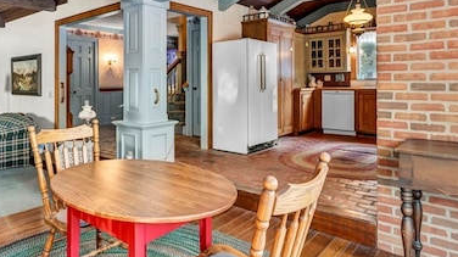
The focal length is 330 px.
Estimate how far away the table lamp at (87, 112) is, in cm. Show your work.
Endpoints: (82, 105), (95, 119)
Actual size ≈ 24.1 cm
Size in the image = √((95 − 82)² + (119 − 105)²) = 19 px
Depth = focal length × actual size ÷ size in the image = 330 × 24.1 ÷ 19 = 418.6 cm
